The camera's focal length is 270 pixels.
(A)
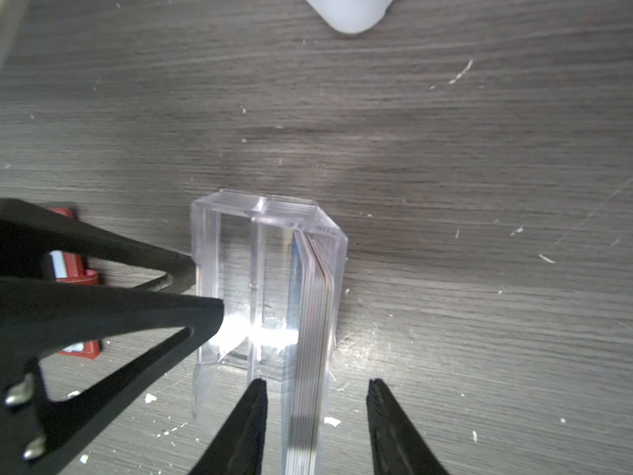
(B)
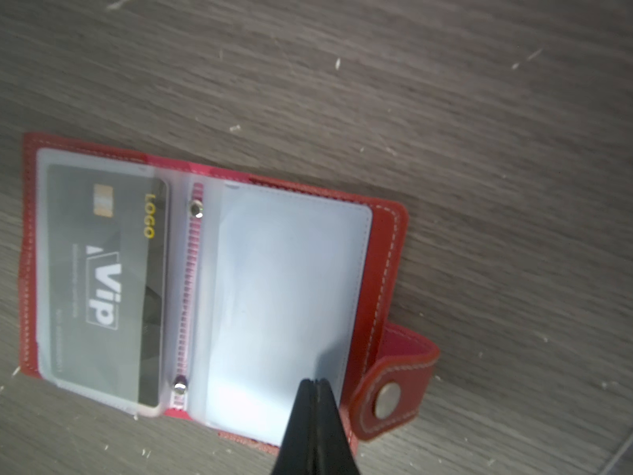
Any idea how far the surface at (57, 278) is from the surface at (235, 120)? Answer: Just about 0.089 metres.
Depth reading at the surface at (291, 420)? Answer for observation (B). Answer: Maybe 0.074 metres.
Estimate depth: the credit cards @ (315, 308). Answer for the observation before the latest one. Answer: Maybe 0.083 metres.
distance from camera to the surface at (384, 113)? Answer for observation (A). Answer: Around 0.126 metres.
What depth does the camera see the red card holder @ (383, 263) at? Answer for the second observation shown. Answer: 0.095 metres, roughly.
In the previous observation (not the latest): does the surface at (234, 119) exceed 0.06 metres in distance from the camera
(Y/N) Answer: Y.
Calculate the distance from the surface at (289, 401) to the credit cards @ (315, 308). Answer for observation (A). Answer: Roughly 0.035 metres.
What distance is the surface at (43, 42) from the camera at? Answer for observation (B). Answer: It's roughly 0.112 metres from the lens.
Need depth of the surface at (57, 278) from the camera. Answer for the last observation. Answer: About 0.105 metres from the camera.
